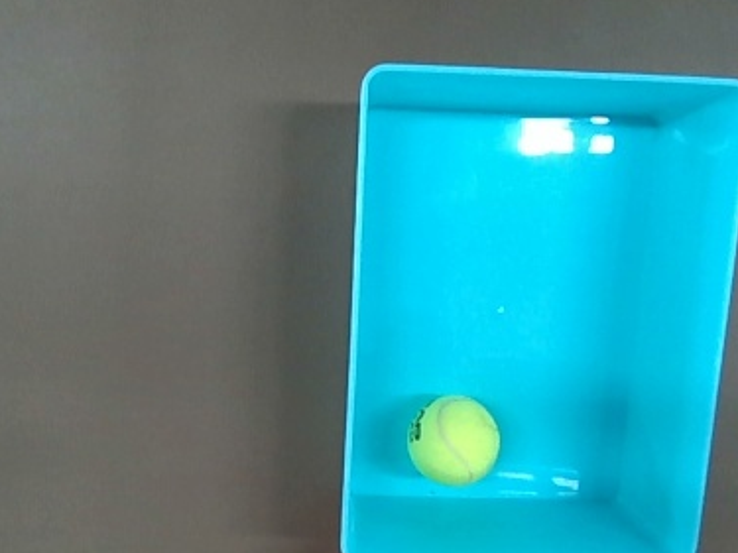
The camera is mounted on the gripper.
### Compared to 40 millimetres, is the ball wider? Return a boolean.
True

### How much distance separates the camera from the ball in millimeters? A rough figure will do. Spell it out.
Five hundred twenty-two millimetres

